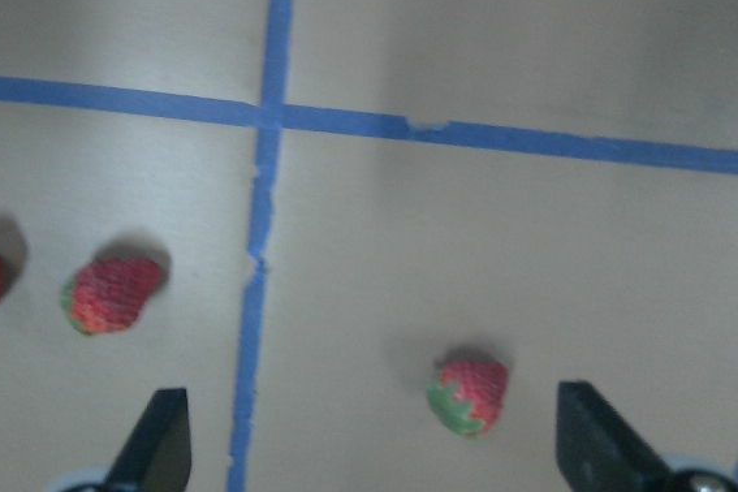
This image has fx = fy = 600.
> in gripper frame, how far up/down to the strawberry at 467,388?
Down: 3.7cm.
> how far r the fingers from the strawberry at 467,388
~10.5cm.
